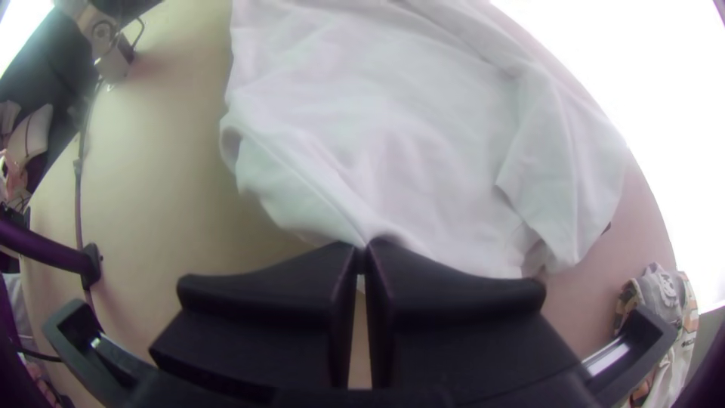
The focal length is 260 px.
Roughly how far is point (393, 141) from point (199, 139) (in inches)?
7.55

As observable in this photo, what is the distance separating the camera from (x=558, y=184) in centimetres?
17.6

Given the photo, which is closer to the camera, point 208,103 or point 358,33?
point 208,103

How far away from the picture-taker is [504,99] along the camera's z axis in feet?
0.866

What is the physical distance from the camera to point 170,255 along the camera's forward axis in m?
0.176

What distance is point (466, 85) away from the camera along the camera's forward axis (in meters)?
0.268

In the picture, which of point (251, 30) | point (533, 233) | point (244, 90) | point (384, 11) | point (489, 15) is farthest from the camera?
point (489, 15)

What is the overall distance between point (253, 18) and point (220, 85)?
0.099 meters

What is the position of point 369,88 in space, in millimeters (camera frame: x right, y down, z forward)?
(6, -83, 248)

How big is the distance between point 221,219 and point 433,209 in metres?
0.174

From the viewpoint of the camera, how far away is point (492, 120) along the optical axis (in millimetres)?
248

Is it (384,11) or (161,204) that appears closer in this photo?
(161,204)

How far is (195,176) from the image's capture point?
8.23 inches

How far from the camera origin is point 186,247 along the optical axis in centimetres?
18.1

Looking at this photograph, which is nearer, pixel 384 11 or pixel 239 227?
pixel 239 227

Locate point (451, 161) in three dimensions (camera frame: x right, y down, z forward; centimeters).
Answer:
(7.5, -1.0, 21.4)

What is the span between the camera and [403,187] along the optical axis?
19.7 cm

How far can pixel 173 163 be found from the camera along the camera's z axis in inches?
8.40

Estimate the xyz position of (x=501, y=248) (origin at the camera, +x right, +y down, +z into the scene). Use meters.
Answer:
(0.110, 0.060, 0.180)

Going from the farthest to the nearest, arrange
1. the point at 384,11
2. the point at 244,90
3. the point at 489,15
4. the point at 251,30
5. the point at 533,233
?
the point at 489,15 → the point at 384,11 → the point at 251,30 → the point at 244,90 → the point at 533,233

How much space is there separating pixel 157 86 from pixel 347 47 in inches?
10.58

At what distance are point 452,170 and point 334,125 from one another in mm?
104

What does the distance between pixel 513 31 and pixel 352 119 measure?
35.7 cm
